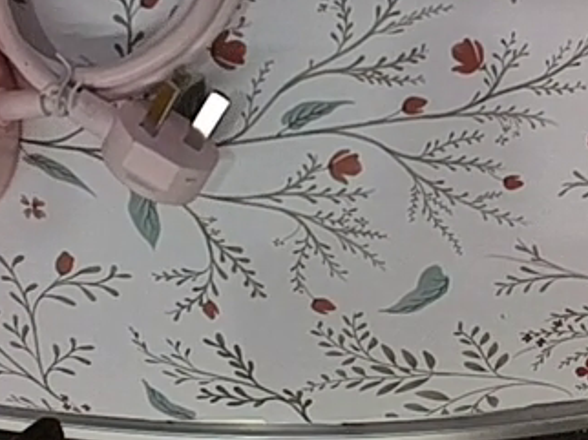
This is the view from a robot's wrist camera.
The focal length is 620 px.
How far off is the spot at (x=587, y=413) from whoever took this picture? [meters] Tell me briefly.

0.262 m or so.

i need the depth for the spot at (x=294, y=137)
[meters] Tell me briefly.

0.215 m, roughly.

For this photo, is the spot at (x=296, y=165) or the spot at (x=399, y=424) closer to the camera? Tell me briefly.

Pretty sure it's the spot at (x=296, y=165).

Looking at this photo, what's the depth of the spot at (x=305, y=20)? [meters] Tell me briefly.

0.199 m from the camera.

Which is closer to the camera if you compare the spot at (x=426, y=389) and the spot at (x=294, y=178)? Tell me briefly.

The spot at (x=294, y=178) is nearer the lens.

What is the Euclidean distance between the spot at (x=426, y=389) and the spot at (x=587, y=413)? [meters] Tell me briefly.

Somewhere around 0.083 m.

